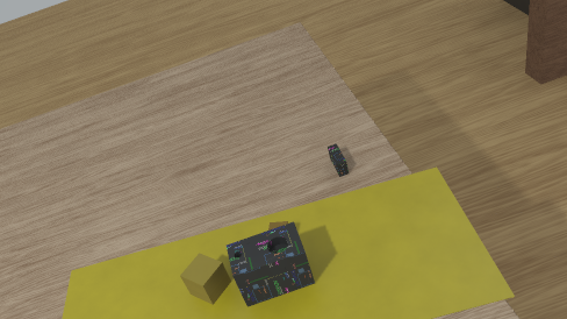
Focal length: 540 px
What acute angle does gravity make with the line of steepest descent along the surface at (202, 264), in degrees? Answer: 90
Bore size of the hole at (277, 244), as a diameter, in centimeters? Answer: 3
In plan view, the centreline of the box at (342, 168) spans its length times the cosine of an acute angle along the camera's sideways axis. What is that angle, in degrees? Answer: 76
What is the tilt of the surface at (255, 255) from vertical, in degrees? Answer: 90
